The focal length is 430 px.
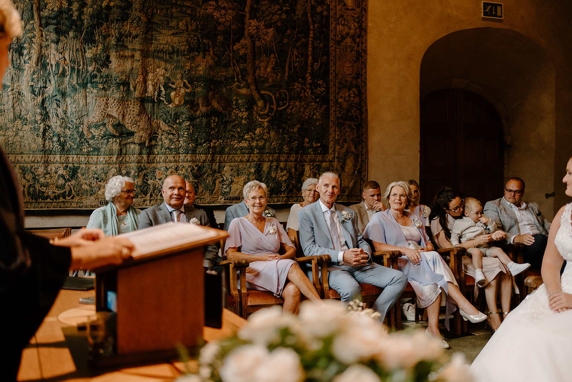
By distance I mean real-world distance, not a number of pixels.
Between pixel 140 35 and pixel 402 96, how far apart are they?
385 cm

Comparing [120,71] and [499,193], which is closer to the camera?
[120,71]

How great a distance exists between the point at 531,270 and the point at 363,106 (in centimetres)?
310

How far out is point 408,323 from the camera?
4773 millimetres

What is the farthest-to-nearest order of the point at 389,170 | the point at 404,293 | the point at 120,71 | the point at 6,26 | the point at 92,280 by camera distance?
the point at 389,170
the point at 120,71
the point at 404,293
the point at 92,280
the point at 6,26

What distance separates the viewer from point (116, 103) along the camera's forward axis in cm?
537

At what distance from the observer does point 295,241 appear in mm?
4652

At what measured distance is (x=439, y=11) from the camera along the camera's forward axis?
21.8ft

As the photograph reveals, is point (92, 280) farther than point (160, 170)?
No

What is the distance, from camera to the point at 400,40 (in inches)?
257

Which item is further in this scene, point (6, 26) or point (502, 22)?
point (502, 22)

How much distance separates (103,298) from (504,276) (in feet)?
14.8

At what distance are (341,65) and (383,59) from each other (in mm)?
709

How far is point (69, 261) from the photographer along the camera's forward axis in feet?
3.35

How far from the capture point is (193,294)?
47.4 inches

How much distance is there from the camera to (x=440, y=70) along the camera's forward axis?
7590 mm

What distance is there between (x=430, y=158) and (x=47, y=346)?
7.50 meters

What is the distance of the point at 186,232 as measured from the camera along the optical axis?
1218mm

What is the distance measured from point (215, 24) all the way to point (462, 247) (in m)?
4.14

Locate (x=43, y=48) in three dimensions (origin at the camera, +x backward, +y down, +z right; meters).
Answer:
(-5.16, -1.72, -2.93)

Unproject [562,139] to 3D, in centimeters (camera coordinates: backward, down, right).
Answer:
(-732, -88, 474)

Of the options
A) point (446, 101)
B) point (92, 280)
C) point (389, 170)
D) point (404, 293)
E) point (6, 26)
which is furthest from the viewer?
point (446, 101)

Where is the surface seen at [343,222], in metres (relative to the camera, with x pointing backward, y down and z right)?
(-4.57, 0.34, 0.62)
